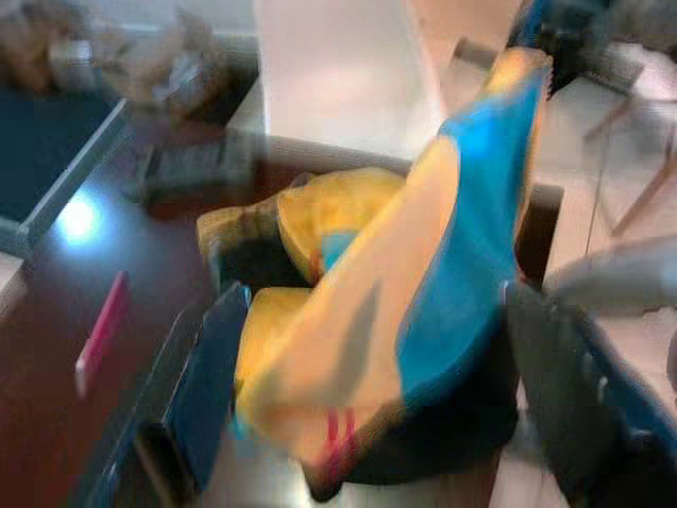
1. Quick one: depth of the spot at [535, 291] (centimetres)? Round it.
The estimated depth of the spot at [535, 291] from the camera is 10 cm.
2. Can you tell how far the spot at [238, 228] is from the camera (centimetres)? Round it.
From the viewpoint of this photo, the spot at [238, 228] is 53 cm away.
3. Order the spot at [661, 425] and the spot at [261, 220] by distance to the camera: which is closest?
For the spot at [661, 425] versus the spot at [261, 220], closer to the camera is the spot at [661, 425].
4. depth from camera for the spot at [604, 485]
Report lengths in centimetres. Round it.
The estimated depth of the spot at [604, 485] from the camera is 7 cm.
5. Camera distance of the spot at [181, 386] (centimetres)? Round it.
In this image, the depth of the spot at [181, 386] is roughly 7 cm.
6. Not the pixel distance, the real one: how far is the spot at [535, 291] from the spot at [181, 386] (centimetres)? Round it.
A straight line from the spot at [535, 291] to the spot at [181, 386] would be 8 cm long.
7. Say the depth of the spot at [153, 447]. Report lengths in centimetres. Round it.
The spot at [153, 447] sits 7 cm from the camera.
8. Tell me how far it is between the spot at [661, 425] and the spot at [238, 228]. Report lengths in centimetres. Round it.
The segment joining the spot at [661, 425] and the spot at [238, 228] has a length of 50 cm.
